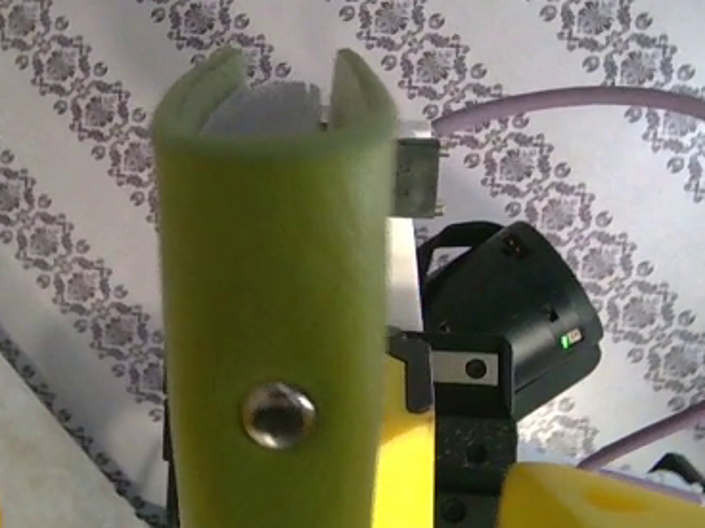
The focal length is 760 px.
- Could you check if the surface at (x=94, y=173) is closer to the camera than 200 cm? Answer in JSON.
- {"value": true}
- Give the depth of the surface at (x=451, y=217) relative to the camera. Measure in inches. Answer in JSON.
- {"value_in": 28.4}
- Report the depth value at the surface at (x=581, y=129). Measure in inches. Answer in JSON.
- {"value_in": 27.9}
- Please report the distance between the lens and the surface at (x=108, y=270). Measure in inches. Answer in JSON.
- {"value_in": 29.0}
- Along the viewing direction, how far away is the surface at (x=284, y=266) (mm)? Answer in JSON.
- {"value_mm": 63}
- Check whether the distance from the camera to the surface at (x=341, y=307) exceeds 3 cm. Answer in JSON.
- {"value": true}
